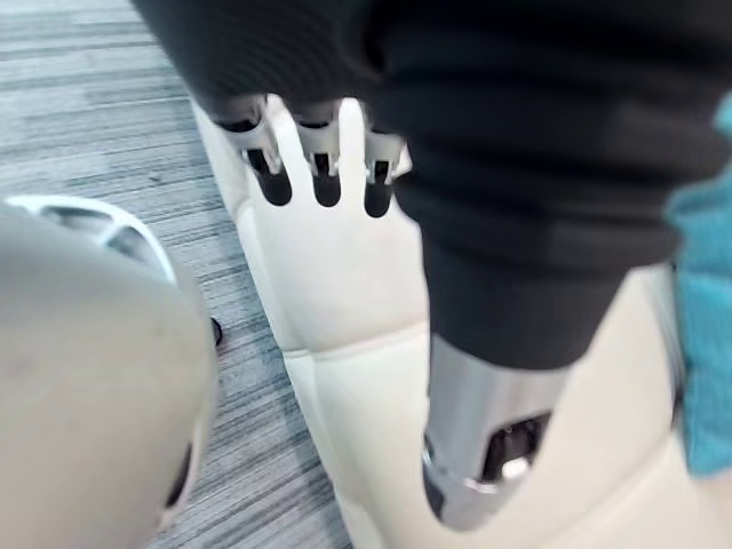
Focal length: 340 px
**please estimate depth for the surface at (268, 71)
Answer in mm. Format: JSON**
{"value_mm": 62}

**Measure the surface at (427, 435) to the surface at (589, 56), straight line. Answer in mm. Format: JSON**
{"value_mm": 72}

**Using depth, how far is the surface at (268, 71) from the surface at (273, 470)? Answer in mm. Format: JSON**
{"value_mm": 537}

**Relative to the camera, is the surface at (547, 167) farther off than the surface at (235, 438)? Format: JSON**
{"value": false}

**Can you tell me whether the surface at (589, 56) or the surface at (151, 120) is closer to the camera? Format: JSON**
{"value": "surface at (589, 56)"}

